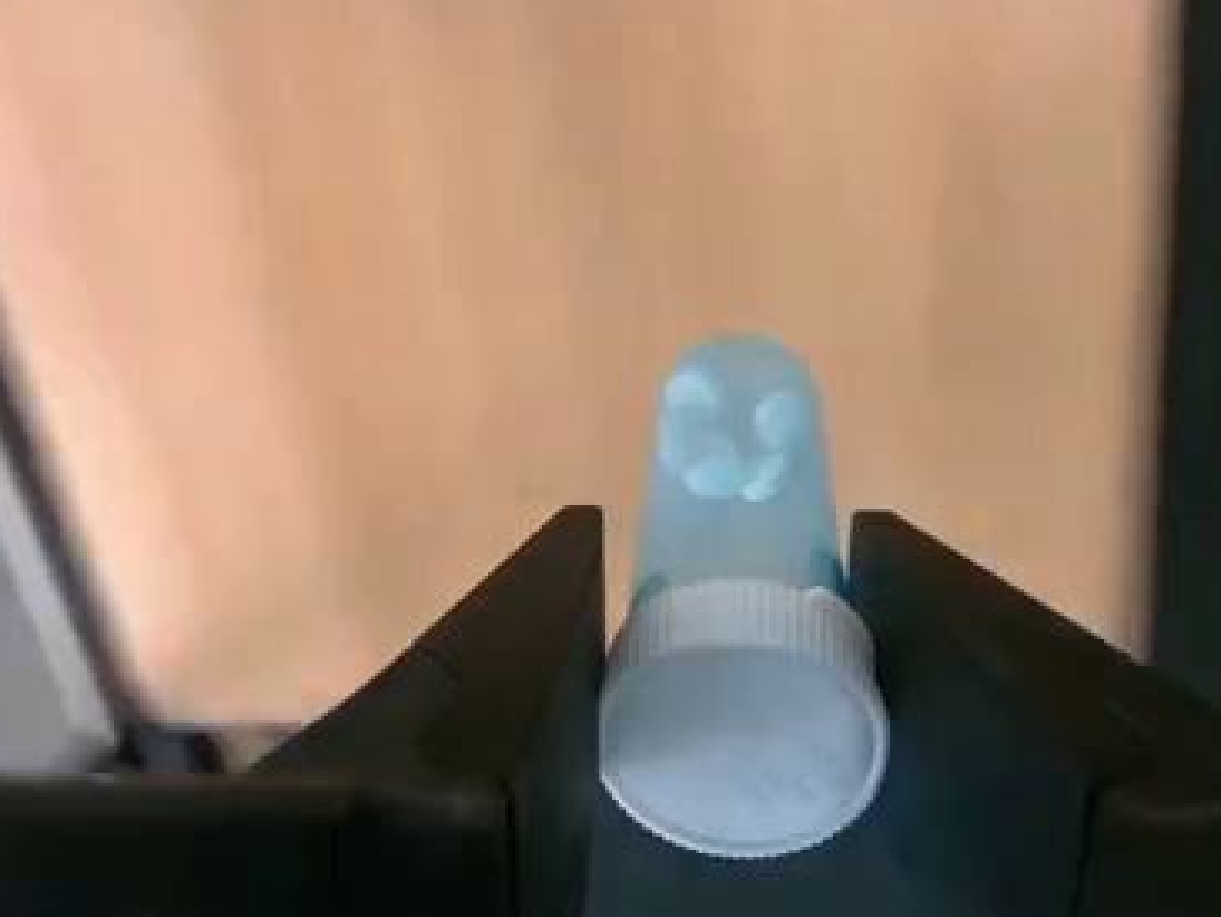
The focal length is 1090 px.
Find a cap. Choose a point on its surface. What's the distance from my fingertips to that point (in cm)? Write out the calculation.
Where the fingertips would meet: pixel (732, 558), depth ≈ 11.0 cm
Cap: pixel (744, 724), depth ≈ 8.7 cm
Ahead = object depth − fingertip depth = 8.7 − 11.0 = -2.3 cm
Right of the fingertips ≈ -0.1 cm
Down from the fingertips ≈ 1.0 cm
Total distance = √(ahead² + right² + down²) = √((-2.3)² + (-0.1)² + 1.0²) = 2.5 cm
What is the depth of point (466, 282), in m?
0.176
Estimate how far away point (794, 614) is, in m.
0.089
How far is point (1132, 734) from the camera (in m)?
0.063
